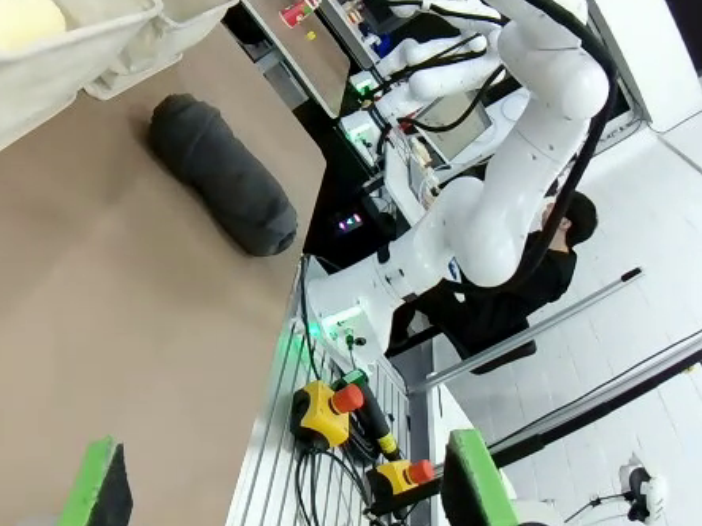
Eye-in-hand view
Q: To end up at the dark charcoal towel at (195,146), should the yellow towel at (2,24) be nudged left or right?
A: right
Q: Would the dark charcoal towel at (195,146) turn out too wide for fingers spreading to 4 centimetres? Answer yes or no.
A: yes
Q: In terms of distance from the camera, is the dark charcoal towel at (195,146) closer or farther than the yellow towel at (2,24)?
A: farther
